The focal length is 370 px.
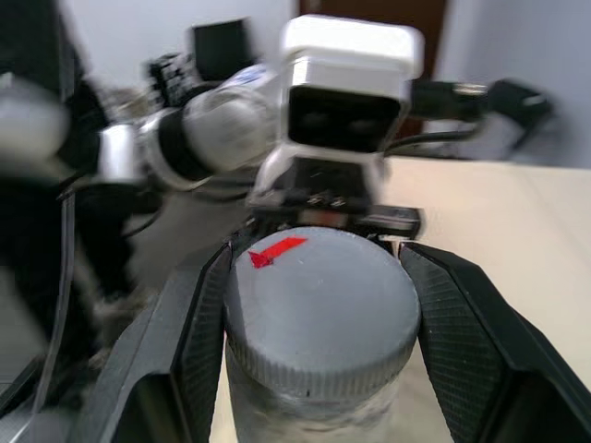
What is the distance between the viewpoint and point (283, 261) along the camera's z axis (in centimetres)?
9.2

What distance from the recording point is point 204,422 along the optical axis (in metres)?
0.071

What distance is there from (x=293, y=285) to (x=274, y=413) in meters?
0.030

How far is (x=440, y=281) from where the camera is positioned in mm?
80

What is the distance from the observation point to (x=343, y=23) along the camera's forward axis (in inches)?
5.02

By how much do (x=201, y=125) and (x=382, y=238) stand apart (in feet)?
0.548

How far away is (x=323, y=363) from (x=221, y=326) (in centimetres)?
2.7

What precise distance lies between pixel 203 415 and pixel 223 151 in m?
0.222

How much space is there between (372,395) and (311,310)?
22 millimetres

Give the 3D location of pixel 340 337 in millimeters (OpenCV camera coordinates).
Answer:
(10, 25, 75)

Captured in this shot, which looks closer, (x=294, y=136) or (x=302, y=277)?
(x=302, y=277)

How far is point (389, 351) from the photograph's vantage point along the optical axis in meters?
0.073

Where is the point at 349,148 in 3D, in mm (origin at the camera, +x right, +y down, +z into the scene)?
(27, -31, 163)

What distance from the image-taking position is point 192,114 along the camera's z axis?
0.879 ft

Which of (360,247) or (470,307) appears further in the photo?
(360,247)

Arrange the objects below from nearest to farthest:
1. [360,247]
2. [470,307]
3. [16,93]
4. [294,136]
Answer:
[470,307]
[360,247]
[294,136]
[16,93]

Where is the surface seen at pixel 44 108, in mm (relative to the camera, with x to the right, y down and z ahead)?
(-177, -78, 260)

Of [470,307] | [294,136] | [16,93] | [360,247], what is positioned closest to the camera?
[470,307]

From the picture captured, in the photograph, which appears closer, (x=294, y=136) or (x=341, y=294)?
(x=341, y=294)

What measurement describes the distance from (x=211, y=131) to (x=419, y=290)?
0.692 ft

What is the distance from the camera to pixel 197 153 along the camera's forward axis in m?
0.279

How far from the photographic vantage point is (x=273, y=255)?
9.4 cm

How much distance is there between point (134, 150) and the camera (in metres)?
0.298
